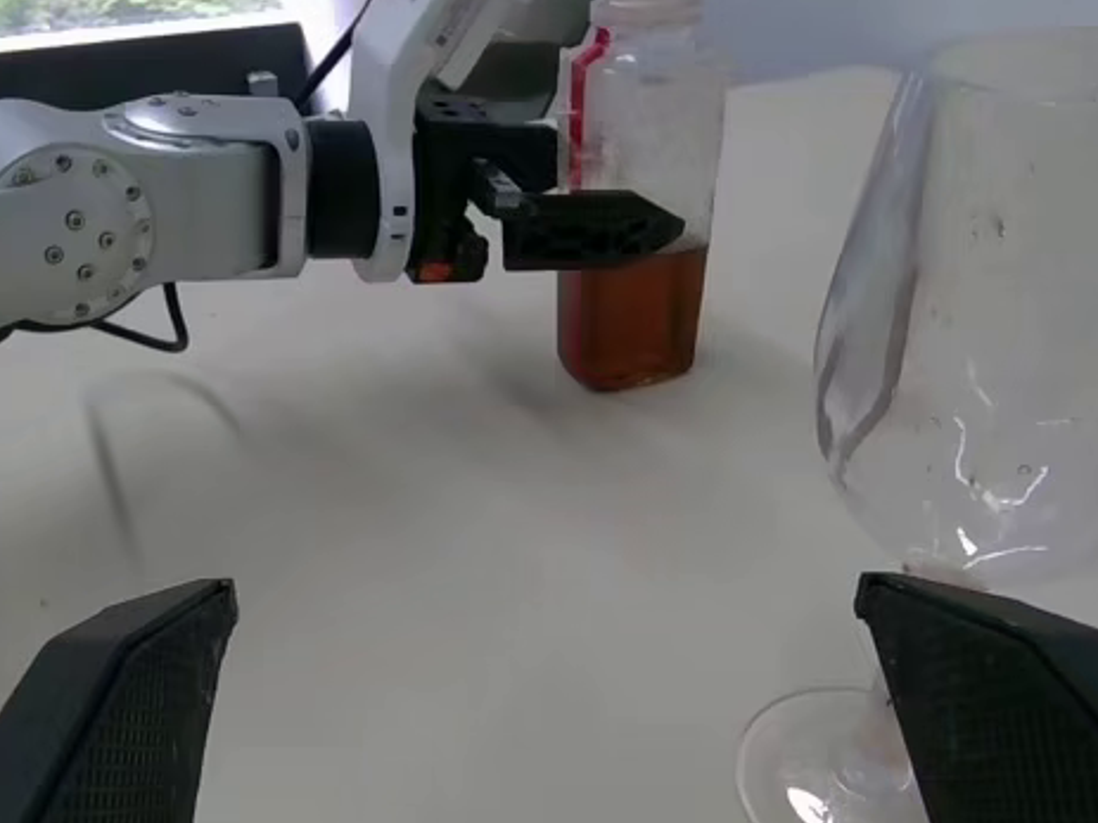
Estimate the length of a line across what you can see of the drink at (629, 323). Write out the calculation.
True size ≈ 6.2 cm
Opposite edges: (557, 338), (701, 310)
Size in the image = √((701 − 557)² + (338 − 310)²) = 147 px
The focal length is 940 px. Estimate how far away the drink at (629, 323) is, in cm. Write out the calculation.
Distance = focal length × true size ÷ size in the image = 940 × 6.2 ÷ 147 = 39.6 cm
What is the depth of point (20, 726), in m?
0.066
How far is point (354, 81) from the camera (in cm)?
33.4
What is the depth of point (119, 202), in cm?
29.3
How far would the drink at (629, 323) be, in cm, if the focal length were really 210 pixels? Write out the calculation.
Distance = focal length × true size ÷ size in the image = 210 × 6.2 ÷ 147 = 8.9 cm
